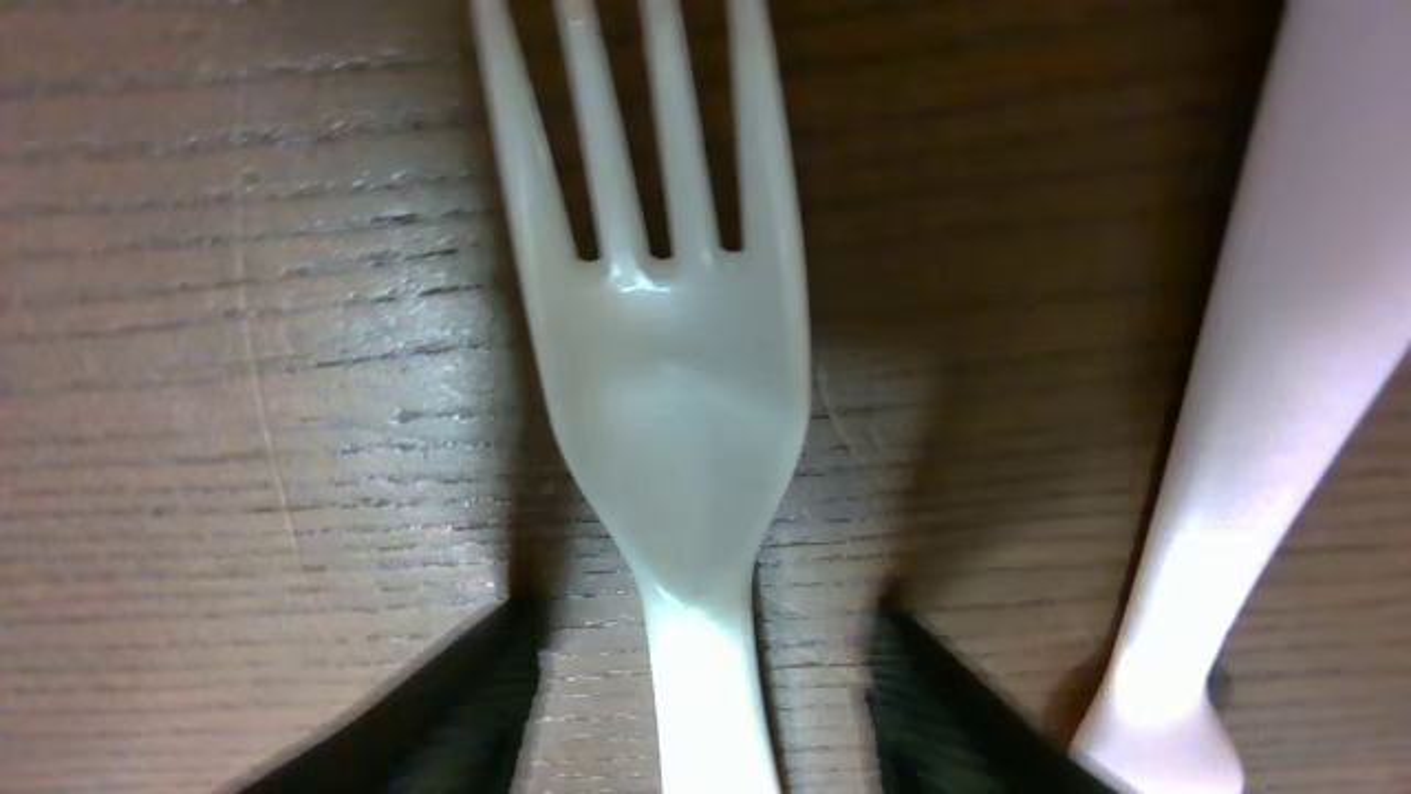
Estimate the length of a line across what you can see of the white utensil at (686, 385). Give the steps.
Actual size ≈ 2.6 cm
Edges: (549, 407), (808, 367)
Apparent size = √((808 - 549)² + (407 - 367)²) = 262 px
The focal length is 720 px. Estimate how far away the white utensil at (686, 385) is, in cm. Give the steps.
Depth = focal length × actual size / apparent size = 720 × 2.6 / 262 = 7.1 cm
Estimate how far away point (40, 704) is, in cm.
11.2
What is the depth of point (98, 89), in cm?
6.1
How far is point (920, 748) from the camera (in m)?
0.070
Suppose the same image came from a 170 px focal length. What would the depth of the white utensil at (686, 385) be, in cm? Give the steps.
Depth = focal length × actual size / apparent size = 170 × 2.6 / 262 = 1.7 cm
